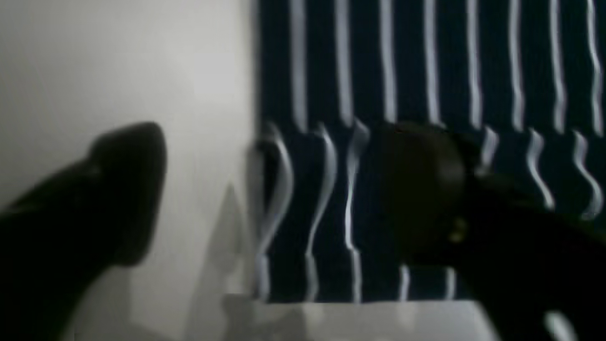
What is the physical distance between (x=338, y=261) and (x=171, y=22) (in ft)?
0.538

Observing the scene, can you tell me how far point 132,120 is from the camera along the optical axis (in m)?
0.182

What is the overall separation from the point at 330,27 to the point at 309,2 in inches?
0.75

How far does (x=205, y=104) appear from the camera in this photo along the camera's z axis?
0.187 meters

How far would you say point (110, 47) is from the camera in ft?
0.598

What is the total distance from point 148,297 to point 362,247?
120mm

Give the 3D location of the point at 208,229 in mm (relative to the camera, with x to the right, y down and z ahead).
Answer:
(-52, 33, 185)

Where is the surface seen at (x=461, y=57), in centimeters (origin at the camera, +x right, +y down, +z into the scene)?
(9.4, -6.8, 20.7)

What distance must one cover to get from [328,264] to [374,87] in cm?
10.3

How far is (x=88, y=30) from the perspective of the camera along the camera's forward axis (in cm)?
18.1

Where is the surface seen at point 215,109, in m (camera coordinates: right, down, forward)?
(-0.050, -0.034, 0.187)

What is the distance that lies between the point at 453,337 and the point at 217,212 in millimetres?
150

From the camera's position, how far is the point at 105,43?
182mm

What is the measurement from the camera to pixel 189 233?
18.4 cm

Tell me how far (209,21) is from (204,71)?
2.9cm

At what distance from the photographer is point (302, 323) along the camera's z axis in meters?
0.188

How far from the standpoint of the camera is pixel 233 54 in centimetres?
19.0

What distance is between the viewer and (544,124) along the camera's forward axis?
21.2 centimetres
